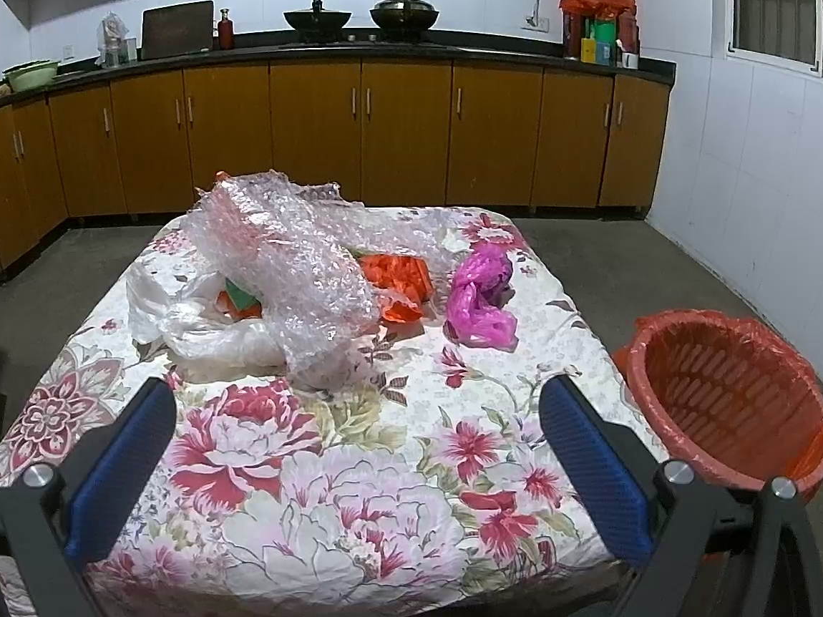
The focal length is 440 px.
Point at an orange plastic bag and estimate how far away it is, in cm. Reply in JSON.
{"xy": [403, 275], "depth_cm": 43.6}
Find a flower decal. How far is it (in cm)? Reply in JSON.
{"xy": [237, 441], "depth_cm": 30.0}
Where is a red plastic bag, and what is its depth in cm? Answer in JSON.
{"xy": [602, 1], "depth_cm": 178.3}
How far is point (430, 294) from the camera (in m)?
0.482
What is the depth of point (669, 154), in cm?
176.9
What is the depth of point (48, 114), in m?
1.640
